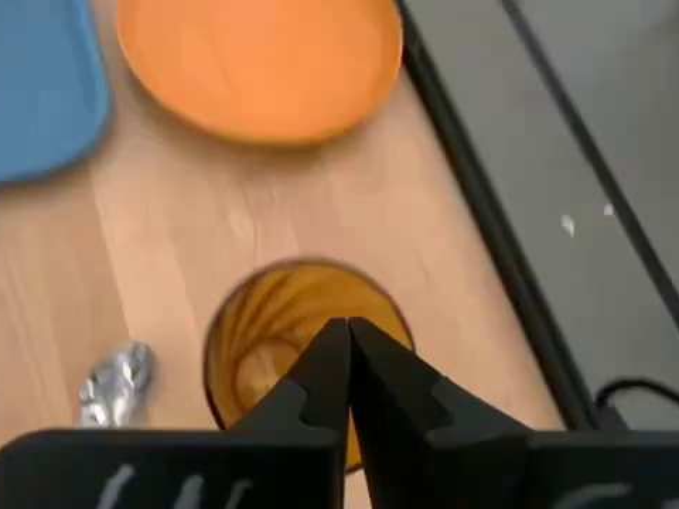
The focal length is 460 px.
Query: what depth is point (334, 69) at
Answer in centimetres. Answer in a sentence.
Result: Along the camera's viewing axis, point (334, 69) is 40.2 cm out.
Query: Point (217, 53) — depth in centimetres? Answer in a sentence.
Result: The photo places point (217, 53) at a depth of 38.5 cm.
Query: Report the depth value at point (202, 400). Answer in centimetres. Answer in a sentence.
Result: The depth of point (202, 400) is 30.6 cm.
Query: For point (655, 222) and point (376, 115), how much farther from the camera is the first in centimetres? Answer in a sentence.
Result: Point (655, 222) sits deeper in the scene than point (376, 115), by 86.8 cm.
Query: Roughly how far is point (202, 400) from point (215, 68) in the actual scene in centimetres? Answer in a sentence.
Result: Going straight from point (202, 400) to point (215, 68) covers 26.8 cm.
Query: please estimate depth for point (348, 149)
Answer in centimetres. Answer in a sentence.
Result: The photo places point (348, 149) at a depth of 38.9 cm.
